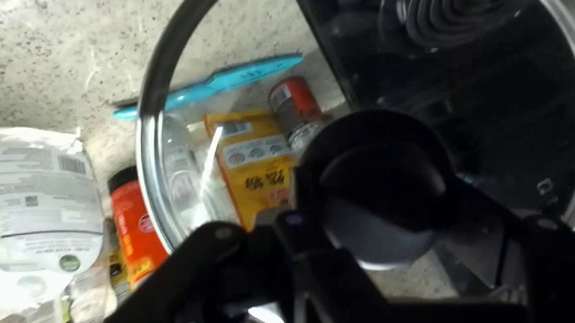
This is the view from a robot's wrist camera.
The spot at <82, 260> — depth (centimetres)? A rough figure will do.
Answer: 41 centimetres
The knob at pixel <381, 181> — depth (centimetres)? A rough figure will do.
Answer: 15 centimetres
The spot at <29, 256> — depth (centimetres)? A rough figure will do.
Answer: 38 centimetres
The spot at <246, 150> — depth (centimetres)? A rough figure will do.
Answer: 53 centimetres
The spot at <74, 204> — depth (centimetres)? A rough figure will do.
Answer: 43 centimetres
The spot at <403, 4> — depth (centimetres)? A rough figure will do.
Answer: 40 centimetres
